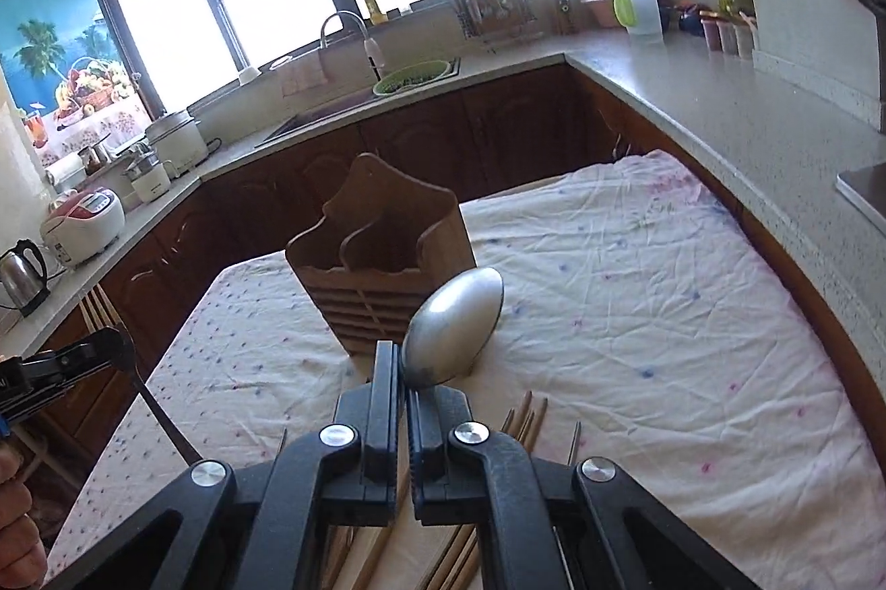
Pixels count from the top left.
what is distance of the wooden holder near (388, 241) to the camera
A) 18 centimetres B) 9 centimetres C) 70 centimetres D) 35 centimetres

D) 35 centimetres

To pick up the spoon near (452, 326), how wide is it across?
A) 2 centimetres B) 5 centimetres

A) 2 centimetres

